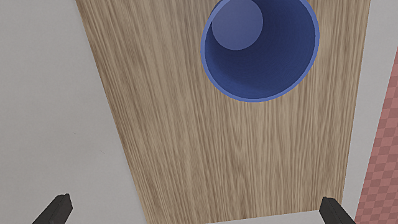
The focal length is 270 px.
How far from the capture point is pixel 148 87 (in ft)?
1.057

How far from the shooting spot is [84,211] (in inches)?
16.28

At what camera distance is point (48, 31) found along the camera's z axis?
0.958ft

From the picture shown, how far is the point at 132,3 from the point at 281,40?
154 millimetres

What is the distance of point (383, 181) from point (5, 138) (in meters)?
1.505

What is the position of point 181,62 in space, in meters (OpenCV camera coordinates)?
(-0.020, -0.056, 0.310)

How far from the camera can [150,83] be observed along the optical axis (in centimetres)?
32.0

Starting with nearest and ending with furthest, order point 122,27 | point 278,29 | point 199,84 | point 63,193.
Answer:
1. point 278,29
2. point 122,27
3. point 199,84
4. point 63,193

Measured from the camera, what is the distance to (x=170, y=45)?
0.301 metres

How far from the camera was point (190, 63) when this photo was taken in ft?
1.020

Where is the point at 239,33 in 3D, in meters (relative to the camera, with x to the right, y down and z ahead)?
(0.044, -0.085, 0.293)

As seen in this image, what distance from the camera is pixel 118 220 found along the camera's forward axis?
1.391ft

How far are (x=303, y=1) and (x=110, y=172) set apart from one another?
32.0cm

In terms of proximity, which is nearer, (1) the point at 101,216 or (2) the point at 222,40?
(2) the point at 222,40

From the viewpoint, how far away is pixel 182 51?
0.304m

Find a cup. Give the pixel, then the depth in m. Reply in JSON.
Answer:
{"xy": [259, 47], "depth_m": 0.282}

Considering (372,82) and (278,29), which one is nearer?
(278,29)

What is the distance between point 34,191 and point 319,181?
1.360 feet
